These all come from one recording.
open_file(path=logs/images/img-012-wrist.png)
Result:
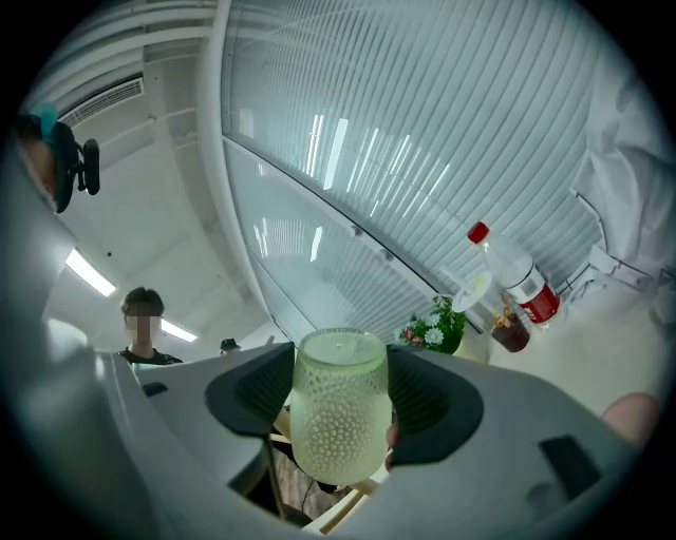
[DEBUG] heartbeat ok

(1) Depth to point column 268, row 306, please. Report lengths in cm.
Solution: 298.4
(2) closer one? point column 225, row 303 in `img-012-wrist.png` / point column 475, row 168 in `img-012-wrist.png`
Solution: point column 475, row 168 in `img-012-wrist.png`
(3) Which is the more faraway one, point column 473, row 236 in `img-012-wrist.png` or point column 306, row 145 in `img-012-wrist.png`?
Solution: point column 306, row 145 in `img-012-wrist.png`
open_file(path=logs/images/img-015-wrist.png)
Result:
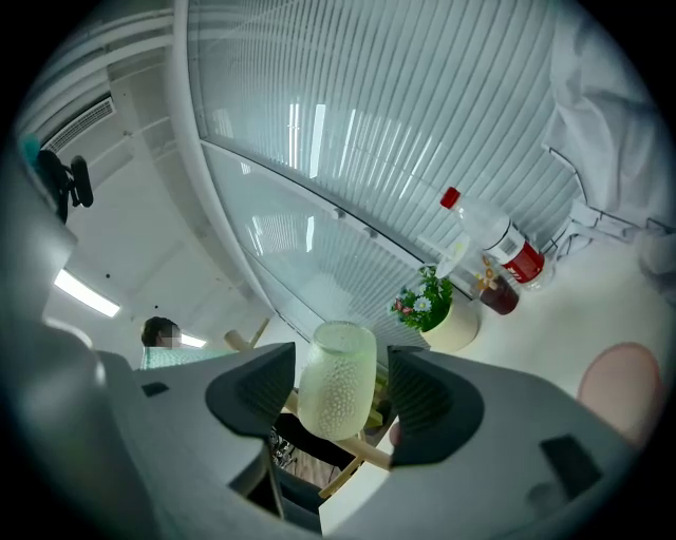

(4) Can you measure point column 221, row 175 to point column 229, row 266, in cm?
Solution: 266.2
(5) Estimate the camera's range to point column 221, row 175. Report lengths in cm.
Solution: 85.8
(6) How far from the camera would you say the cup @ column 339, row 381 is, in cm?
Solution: 10.2
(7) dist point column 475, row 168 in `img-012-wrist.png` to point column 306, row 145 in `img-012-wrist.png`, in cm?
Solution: 45.3
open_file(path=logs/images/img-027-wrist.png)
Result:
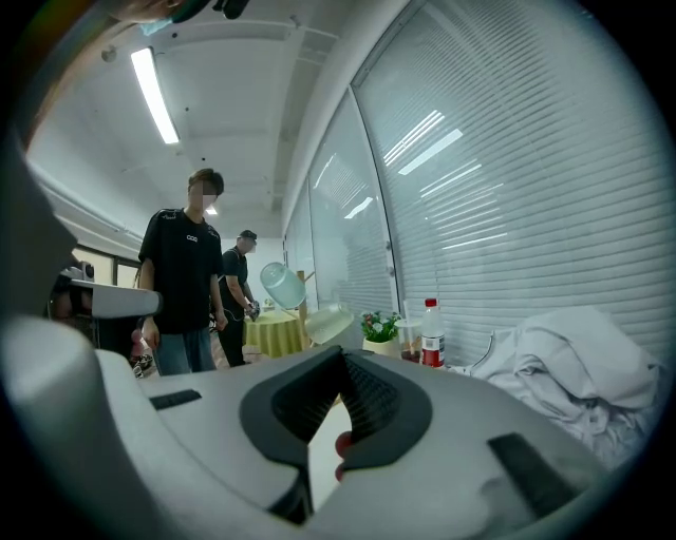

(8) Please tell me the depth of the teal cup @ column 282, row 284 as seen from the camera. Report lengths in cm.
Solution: 29.1
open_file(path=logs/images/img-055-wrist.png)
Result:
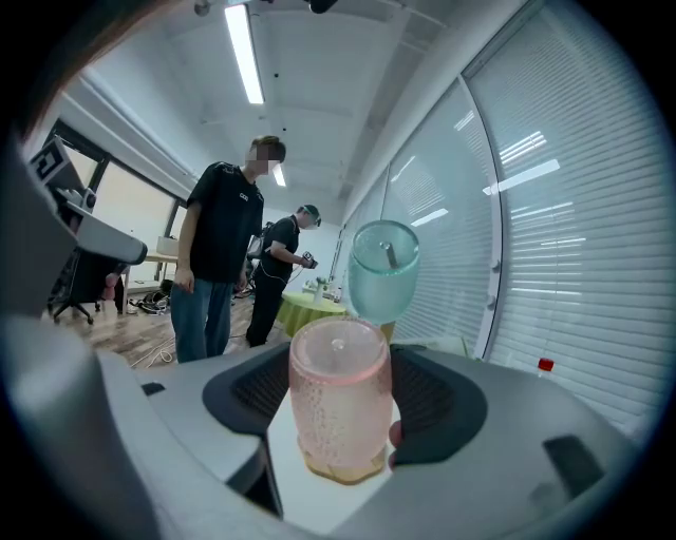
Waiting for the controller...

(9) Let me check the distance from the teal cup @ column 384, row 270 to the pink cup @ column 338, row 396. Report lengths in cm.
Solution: 8.7
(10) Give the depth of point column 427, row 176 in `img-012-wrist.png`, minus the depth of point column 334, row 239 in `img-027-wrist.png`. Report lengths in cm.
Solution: -89.6
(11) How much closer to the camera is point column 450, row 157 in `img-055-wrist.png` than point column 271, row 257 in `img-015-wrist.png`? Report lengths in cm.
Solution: 54.3
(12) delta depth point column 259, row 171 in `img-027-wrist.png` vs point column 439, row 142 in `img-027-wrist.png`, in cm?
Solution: 242.3
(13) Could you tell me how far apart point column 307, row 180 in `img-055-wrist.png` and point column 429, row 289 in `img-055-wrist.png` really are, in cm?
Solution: 419.3
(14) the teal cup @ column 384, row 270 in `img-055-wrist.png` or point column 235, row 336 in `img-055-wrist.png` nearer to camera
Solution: teal cup @ column 384, row 270 in `img-055-wrist.png`
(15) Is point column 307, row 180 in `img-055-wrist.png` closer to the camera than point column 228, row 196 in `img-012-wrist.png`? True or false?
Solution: False.
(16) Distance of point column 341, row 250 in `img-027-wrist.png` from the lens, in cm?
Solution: 107.1
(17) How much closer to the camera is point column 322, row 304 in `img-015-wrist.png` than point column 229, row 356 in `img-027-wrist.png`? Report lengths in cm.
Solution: 25.1
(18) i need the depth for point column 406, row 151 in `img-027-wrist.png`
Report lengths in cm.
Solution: 52.4
